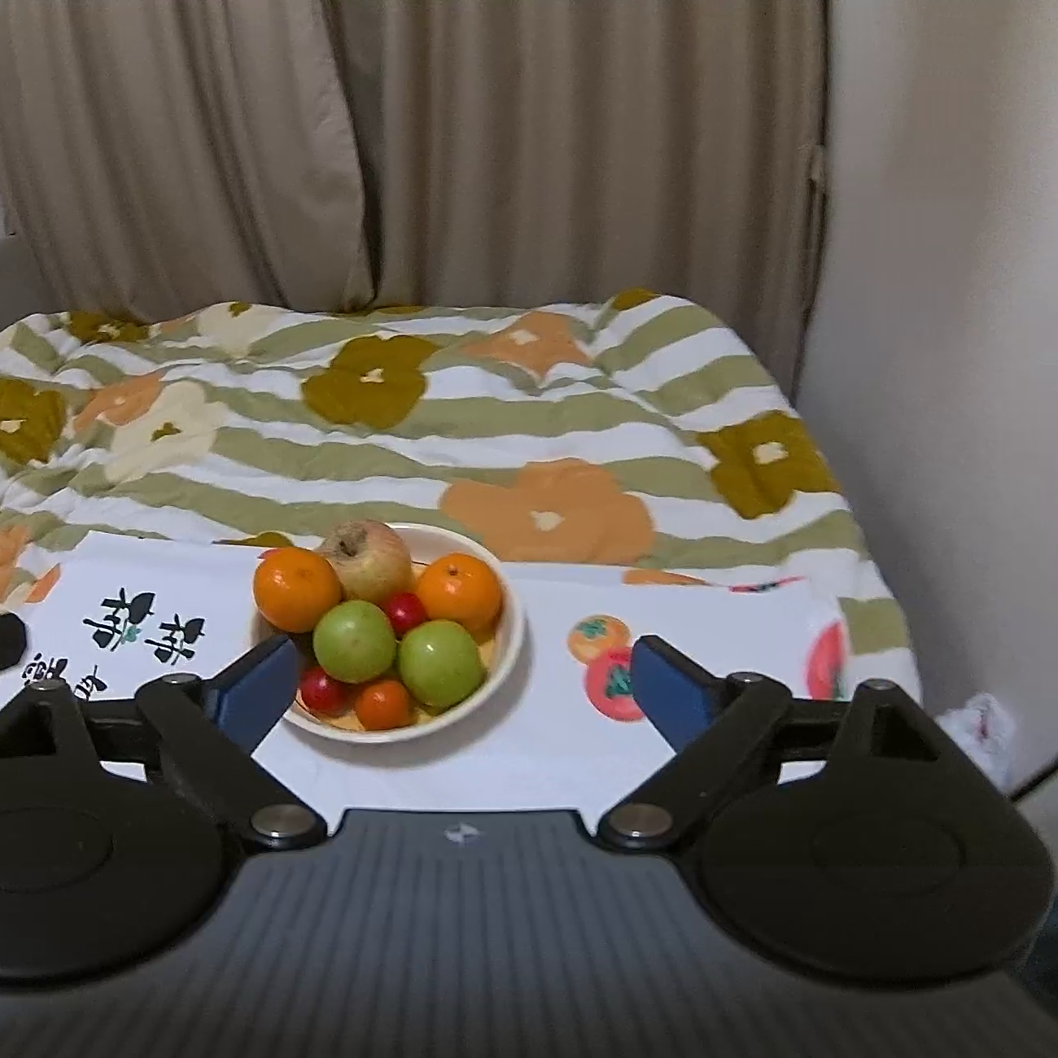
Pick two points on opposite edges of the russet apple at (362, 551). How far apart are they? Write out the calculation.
Actual span ≈ 6.5 cm
Edge pixels: (345, 523), (391, 596)
Span in the image = √((391 − 345)² + (596 − 523)²) = 86 px
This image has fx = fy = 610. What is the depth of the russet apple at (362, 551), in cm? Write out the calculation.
Distance from the camera = focal length × actual span ÷ span in the image = 610 × 6.5 ÷ 86 = 46.1 cm
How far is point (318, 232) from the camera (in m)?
1.21
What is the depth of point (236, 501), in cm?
90.1
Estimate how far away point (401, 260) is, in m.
1.31
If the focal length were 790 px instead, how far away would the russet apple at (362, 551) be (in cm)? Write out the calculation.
Distance from the camera = focal length × actual span ÷ span in the image = 790 × 6.5 ÷ 86 = 59.7 cm
